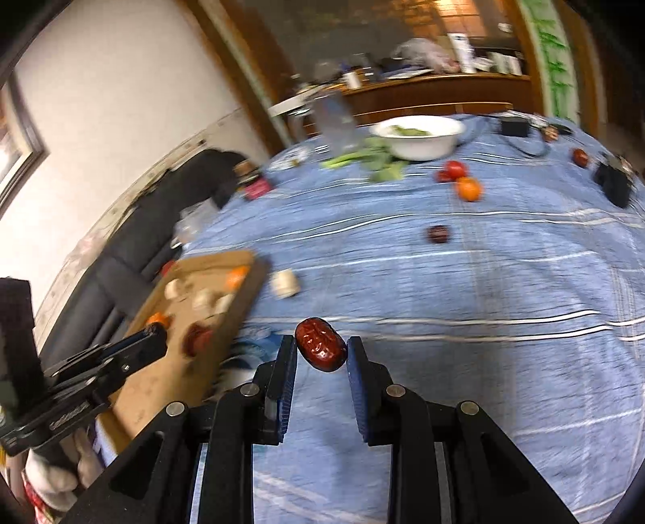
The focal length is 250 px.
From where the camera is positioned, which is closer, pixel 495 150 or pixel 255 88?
pixel 495 150

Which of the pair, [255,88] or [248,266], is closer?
[248,266]

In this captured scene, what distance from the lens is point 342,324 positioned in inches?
8.53

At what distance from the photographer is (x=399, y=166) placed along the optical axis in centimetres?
35.4

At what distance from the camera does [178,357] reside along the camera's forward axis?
0.268 m

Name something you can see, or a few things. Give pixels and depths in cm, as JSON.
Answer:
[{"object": "counter", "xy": [483, 282], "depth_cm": 17.9}, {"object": "red date", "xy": [321, 350], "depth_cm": 10.9}]

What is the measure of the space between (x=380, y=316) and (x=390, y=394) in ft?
0.435

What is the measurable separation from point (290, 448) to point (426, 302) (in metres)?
0.162

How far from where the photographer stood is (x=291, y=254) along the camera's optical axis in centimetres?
31.5

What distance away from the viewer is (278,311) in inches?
10.27

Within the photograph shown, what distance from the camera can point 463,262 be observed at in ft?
0.657

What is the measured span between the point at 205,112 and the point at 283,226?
1.482 metres

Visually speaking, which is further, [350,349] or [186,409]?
[350,349]

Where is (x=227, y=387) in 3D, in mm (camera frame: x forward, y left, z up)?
(217, 90, -108)

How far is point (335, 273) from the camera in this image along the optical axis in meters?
0.263

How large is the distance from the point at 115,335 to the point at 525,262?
1.351 m

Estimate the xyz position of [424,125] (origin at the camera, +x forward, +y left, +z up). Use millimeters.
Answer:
(357, -191, 276)

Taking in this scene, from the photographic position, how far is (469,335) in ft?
0.522
